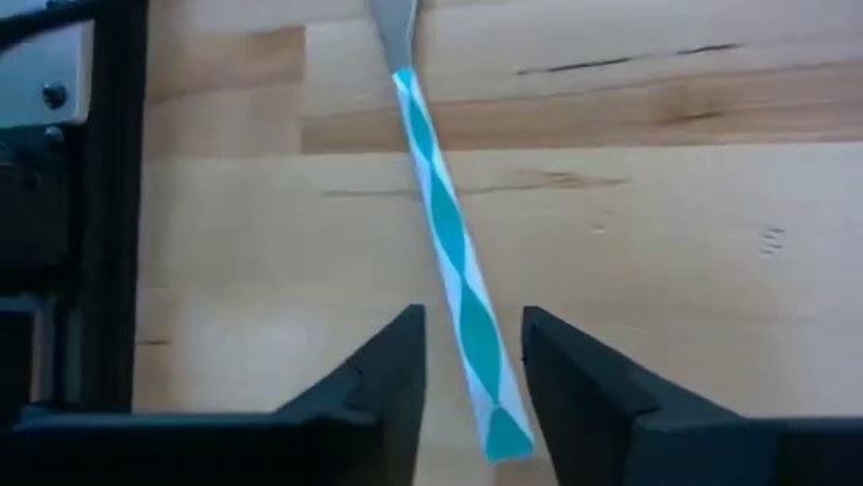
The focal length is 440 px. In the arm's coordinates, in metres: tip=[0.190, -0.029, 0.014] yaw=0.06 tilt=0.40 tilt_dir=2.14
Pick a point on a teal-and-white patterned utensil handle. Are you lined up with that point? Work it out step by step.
Teal-and-white patterned utensil handle: at (452, 270)
Spot straight below the gripper: (481, 315)
Offset right in the image ≈ -0.009 m
Offset up in the image ≈ 0.013 m
Image right, in the arm's axes = (cos(yaw), sin(yaw)) = (cos(0.06), sin(0.06)) = (0.998, 0.060)
Image up, in the arm's axes = (-sin(yaw), cos(yaw)) = (-0.060, 0.998)
Move = offset right × image right + offset up × image up = -0.009 × (0.998, 0.060) + 0.013 × (-0.060, 0.998) = (-0.010, 0.012) m
Goal = tip + move = (0.190, -0.029) + (-0.010, 0.012) = (0.180, -0.017) m
Length of the move = √((-0.010)² + 0.012²) = 0.016 m
Lined up (within 0.02 m)? 0.016 < 0.02, so yes
